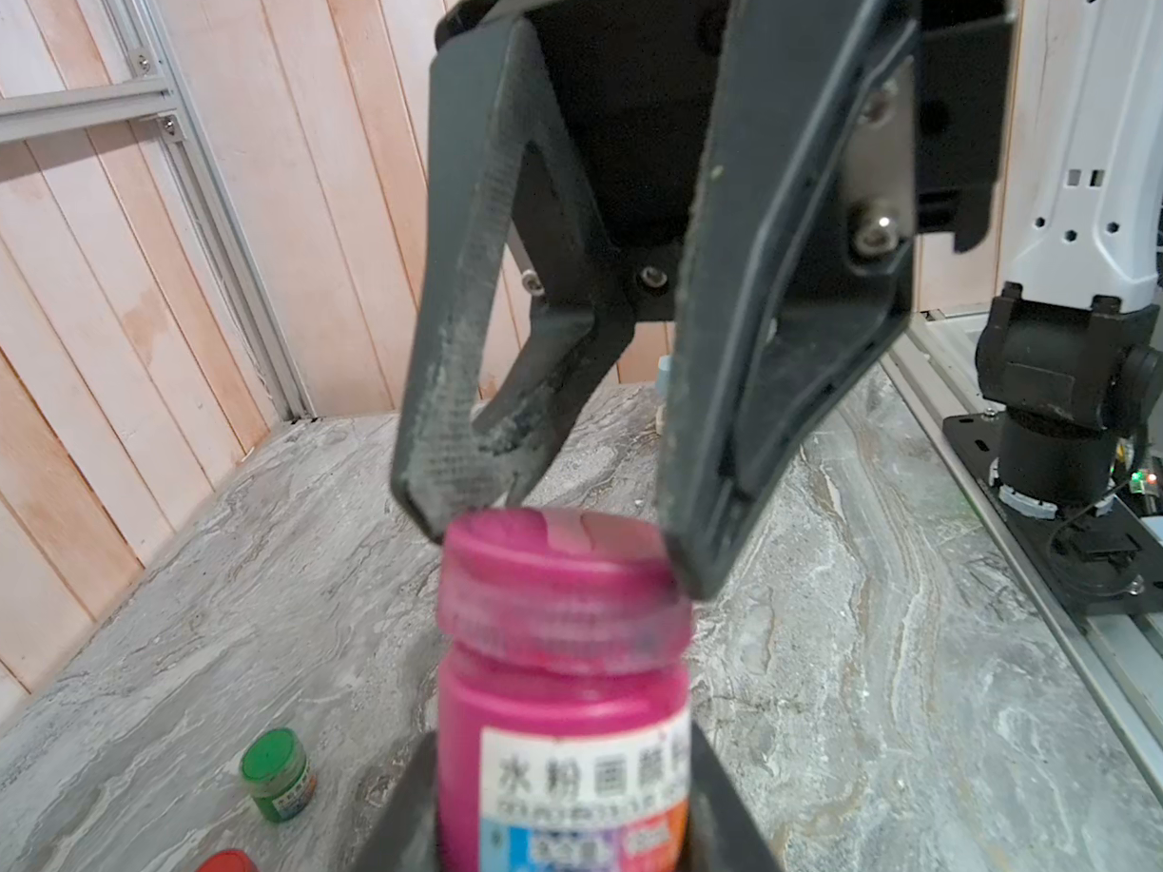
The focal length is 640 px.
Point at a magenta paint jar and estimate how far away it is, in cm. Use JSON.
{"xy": [521, 813], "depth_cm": 6.8}
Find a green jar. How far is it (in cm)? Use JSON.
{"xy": [274, 765], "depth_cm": 35.6}
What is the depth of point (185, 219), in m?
0.707
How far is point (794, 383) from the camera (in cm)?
9.4
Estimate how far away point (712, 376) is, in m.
0.073
